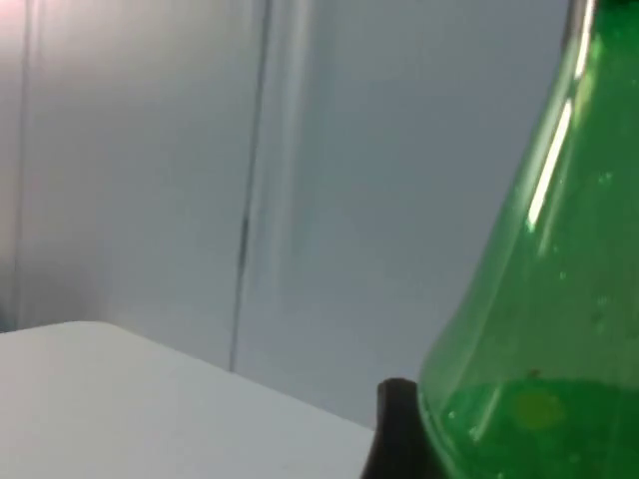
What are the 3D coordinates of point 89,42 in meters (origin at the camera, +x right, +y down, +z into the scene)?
(-0.232, -0.218, 0.623)

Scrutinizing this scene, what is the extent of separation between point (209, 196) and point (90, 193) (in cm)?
17.9

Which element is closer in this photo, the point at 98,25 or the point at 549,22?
the point at 549,22

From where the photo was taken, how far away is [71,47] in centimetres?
64.4

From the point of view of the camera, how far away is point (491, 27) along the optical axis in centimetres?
37.9

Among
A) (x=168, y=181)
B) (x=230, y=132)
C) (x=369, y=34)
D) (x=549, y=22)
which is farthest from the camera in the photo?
(x=168, y=181)

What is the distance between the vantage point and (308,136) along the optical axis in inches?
18.44

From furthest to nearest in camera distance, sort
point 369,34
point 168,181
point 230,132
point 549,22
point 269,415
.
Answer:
point 168,181 > point 230,132 > point 269,415 > point 369,34 > point 549,22

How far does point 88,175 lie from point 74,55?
0.411ft

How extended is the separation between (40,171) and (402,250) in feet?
1.56

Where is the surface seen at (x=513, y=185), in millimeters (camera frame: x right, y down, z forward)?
(119, -44, 374)

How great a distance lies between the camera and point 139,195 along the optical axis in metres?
0.60

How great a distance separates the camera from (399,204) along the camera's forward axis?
0.42 meters

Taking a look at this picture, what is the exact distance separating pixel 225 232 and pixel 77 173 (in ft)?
0.74

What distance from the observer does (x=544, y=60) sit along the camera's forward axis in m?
0.36

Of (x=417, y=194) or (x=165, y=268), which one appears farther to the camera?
(x=165, y=268)

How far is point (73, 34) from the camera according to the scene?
639 mm

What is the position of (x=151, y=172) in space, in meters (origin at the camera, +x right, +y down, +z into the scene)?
(-0.159, -0.081, 0.583)

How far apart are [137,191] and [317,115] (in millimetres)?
226

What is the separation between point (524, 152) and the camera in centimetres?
37.0

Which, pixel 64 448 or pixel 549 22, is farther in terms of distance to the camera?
pixel 64 448

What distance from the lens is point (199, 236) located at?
550mm

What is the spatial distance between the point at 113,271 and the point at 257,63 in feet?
0.90
